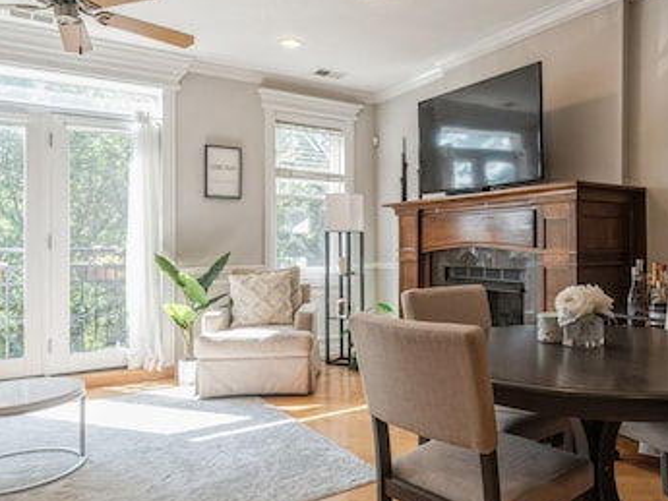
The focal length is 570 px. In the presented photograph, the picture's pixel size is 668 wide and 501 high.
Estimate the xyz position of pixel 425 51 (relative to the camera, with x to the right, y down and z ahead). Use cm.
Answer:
(75, -160, 459)

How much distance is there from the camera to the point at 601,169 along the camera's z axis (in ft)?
10.8

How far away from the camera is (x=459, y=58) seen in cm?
453

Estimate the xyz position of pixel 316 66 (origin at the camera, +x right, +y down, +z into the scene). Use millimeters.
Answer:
(-118, -1610, 5168)

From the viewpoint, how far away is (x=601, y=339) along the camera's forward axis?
1791mm

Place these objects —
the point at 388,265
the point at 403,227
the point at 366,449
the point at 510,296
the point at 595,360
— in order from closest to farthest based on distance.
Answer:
1. the point at 595,360
2. the point at 366,449
3. the point at 510,296
4. the point at 403,227
5. the point at 388,265

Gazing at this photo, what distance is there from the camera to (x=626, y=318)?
2822 mm

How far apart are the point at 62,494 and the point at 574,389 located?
2.39m

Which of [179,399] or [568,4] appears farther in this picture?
[179,399]

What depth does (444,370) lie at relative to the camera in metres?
1.32

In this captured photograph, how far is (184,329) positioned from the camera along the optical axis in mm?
4962

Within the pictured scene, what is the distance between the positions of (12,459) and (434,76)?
160 inches

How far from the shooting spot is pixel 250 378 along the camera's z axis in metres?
4.24

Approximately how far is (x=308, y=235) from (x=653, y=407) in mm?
4711

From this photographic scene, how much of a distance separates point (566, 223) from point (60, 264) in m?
3.84

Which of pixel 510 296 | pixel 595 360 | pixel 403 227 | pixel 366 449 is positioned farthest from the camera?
pixel 403 227

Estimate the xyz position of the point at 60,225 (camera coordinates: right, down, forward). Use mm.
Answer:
(-2052, -188, 4873)

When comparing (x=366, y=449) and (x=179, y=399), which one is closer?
(x=366, y=449)

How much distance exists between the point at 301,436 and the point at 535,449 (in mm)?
1974

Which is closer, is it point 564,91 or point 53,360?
point 564,91

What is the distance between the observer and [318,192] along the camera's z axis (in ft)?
19.2

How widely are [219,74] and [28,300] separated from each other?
2.39 m

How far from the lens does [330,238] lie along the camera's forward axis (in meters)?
5.82
